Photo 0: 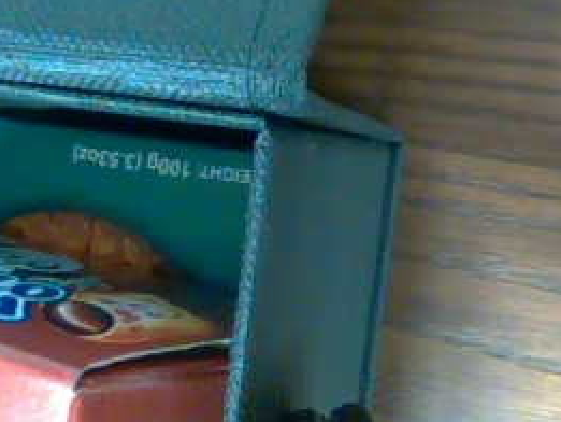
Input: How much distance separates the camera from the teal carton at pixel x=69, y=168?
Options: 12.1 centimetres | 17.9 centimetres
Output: 12.1 centimetres
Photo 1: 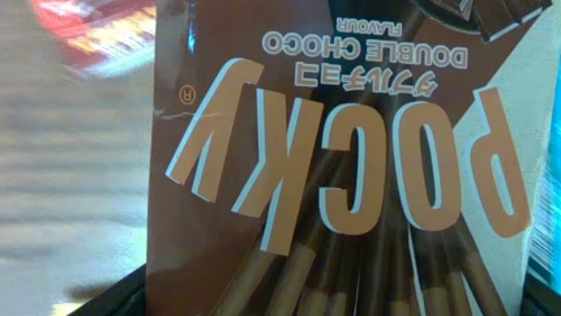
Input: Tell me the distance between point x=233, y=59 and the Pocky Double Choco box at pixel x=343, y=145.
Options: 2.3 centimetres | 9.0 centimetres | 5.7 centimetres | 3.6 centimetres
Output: 2.3 centimetres
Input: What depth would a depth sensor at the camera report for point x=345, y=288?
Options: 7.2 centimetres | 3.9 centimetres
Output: 7.2 centimetres
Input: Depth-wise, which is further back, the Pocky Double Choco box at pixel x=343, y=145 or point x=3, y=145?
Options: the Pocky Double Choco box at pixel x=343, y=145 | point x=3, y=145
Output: point x=3, y=145
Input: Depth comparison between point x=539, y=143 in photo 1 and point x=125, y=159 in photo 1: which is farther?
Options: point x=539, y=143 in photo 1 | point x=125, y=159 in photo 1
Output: point x=125, y=159 in photo 1
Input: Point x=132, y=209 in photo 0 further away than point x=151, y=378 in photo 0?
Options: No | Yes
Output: Yes
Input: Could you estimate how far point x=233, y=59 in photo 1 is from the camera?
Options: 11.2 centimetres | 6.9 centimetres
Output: 6.9 centimetres
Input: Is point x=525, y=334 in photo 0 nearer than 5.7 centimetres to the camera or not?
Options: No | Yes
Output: No
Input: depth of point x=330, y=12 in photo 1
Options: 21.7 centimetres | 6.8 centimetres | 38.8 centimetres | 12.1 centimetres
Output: 6.8 centimetres
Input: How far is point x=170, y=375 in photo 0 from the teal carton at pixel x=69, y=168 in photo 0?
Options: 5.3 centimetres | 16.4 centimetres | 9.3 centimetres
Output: 5.3 centimetres
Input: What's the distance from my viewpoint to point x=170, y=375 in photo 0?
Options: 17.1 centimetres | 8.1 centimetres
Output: 8.1 centimetres
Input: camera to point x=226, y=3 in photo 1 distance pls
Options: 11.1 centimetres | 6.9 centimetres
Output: 6.9 centimetres
